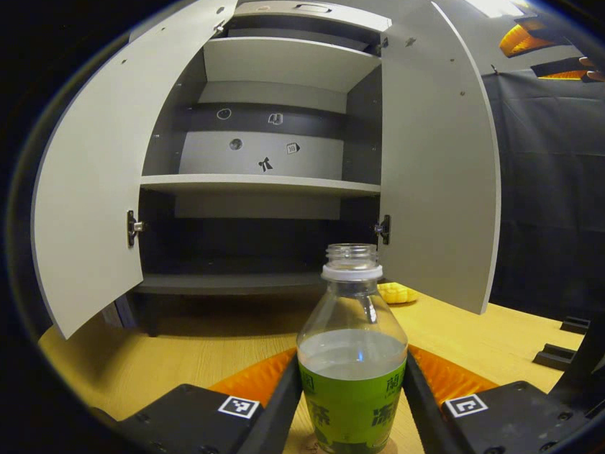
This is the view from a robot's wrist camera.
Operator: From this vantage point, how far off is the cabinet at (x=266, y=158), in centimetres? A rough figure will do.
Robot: 67 centimetres
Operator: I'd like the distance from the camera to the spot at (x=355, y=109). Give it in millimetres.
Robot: 627 millimetres
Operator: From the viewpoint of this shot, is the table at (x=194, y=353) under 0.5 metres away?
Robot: yes
